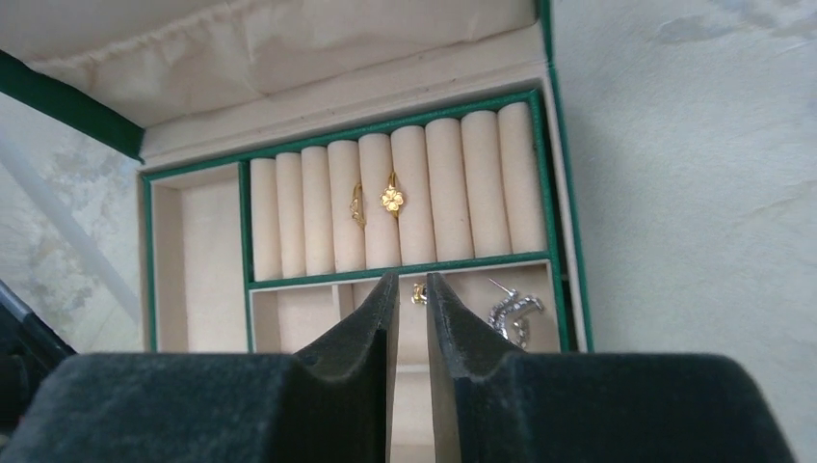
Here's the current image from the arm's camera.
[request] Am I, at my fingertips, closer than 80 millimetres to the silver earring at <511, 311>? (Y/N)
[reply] Y
